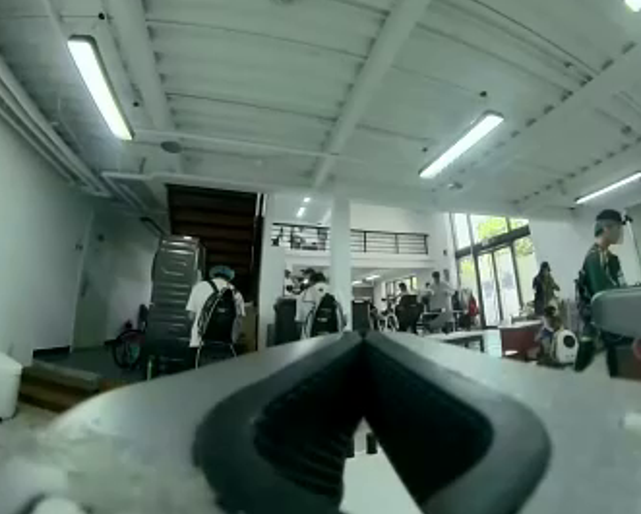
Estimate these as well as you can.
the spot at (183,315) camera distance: 327.0 cm
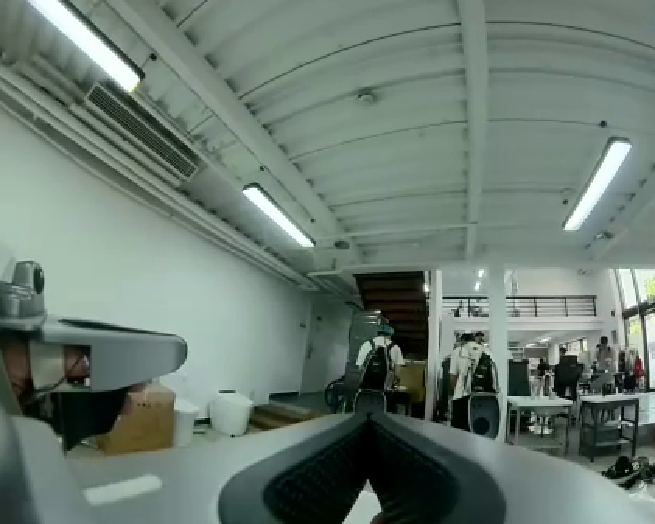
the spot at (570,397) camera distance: 189.6 cm
